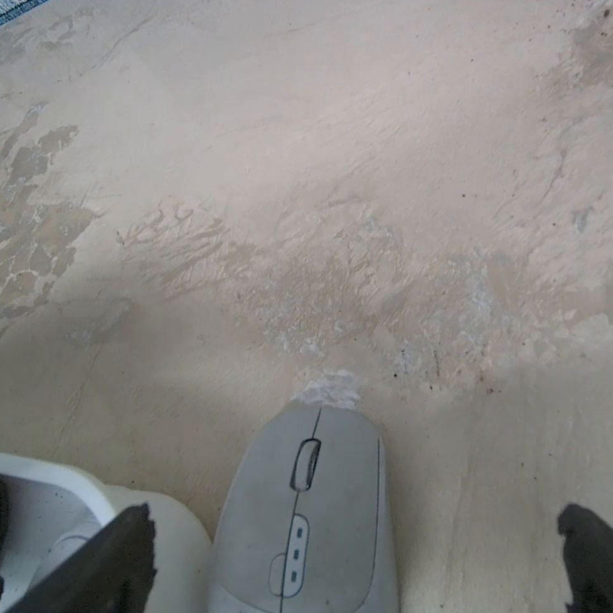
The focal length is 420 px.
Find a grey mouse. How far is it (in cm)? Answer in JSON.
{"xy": [303, 590], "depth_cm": 13.6}
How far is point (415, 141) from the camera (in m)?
0.235
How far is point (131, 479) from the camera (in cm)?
20.9
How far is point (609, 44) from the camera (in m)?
0.223
